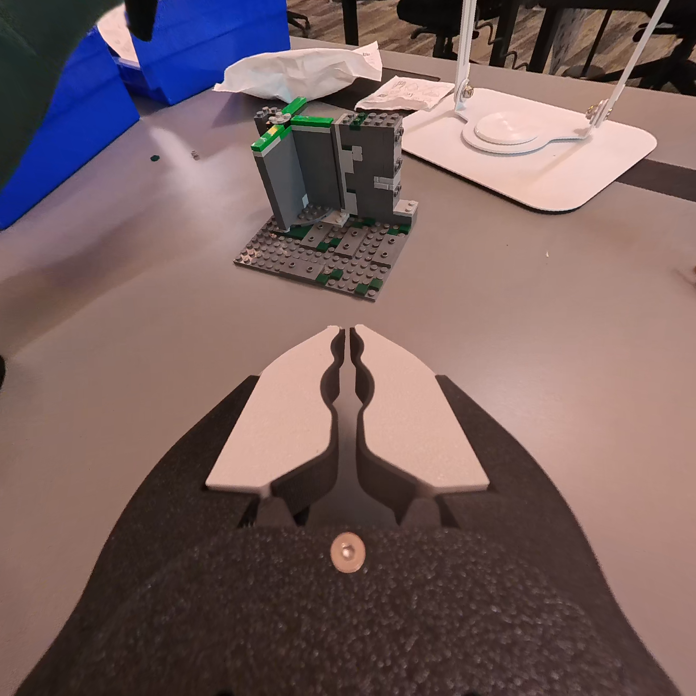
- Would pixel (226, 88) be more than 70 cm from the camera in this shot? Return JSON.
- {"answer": false}
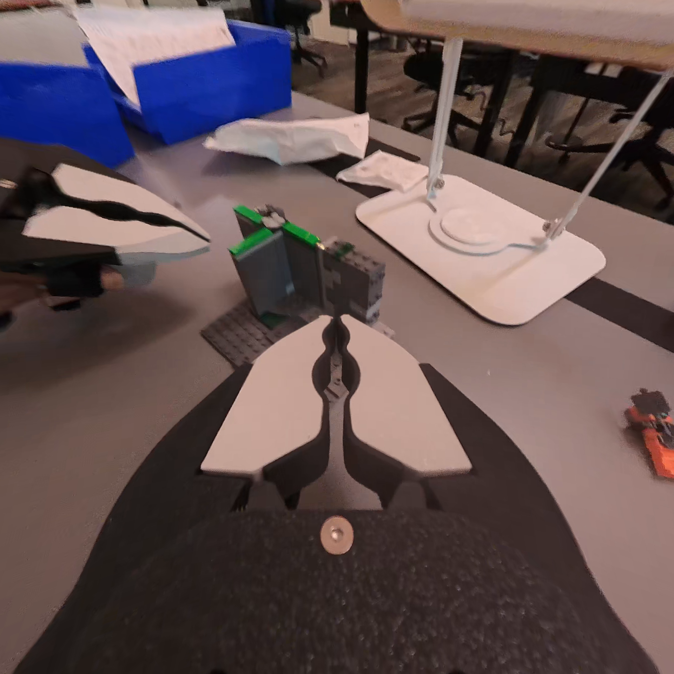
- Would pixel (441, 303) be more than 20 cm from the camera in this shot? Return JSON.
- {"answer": true}
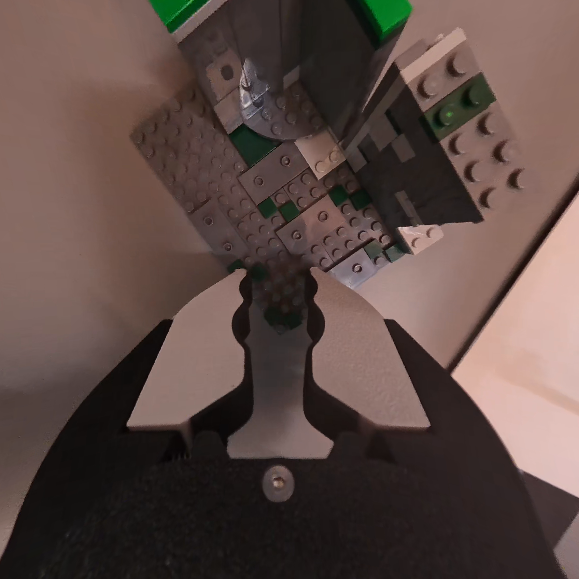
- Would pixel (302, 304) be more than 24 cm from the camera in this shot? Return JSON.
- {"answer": false}
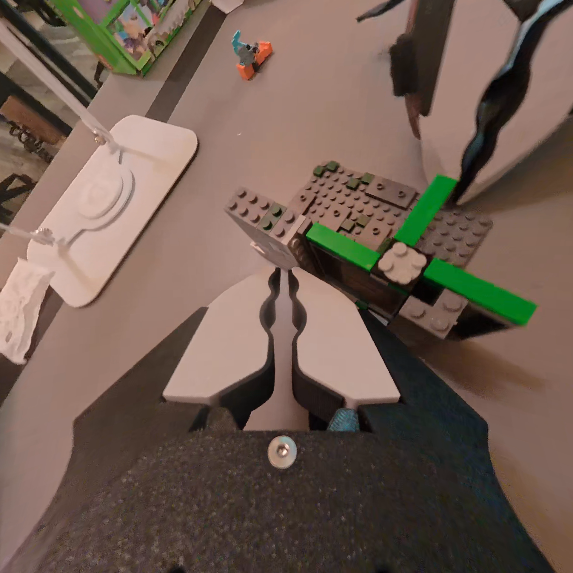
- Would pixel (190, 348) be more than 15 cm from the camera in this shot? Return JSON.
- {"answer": false}
